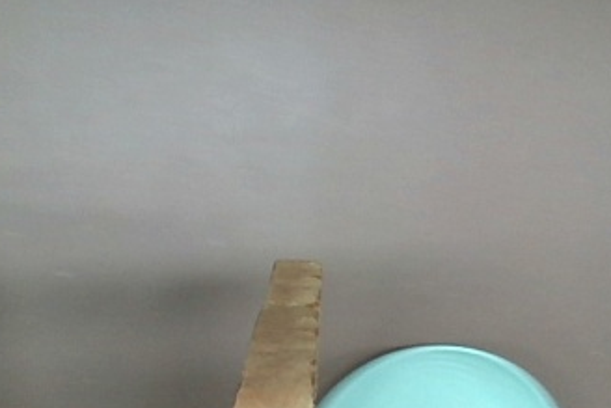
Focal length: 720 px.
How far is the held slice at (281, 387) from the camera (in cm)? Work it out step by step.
Real span ≈ 1.7 cm
Edge pixels: (241, 382), (315, 392)
Span in pixels = √((315 − 241)² + (392 − 382)²) = 75 px
Depth = focal length × real span / span in pixels = 720 × 1.7 / 75 = 16.3 cm
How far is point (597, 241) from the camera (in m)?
0.537
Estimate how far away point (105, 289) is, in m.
0.500
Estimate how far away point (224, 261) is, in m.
0.508
